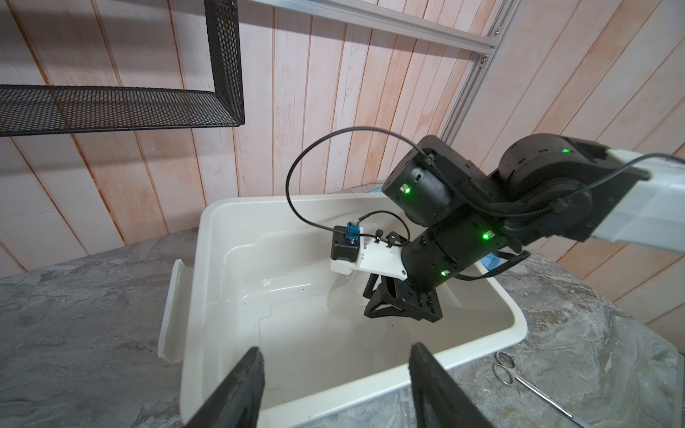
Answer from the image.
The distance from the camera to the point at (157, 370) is 308 mm.
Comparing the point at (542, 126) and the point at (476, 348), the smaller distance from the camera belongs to the point at (476, 348).
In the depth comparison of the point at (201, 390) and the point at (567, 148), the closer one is the point at (201, 390).
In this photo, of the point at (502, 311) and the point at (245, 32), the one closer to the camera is the point at (502, 311).
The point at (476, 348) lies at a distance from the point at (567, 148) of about 177 mm.
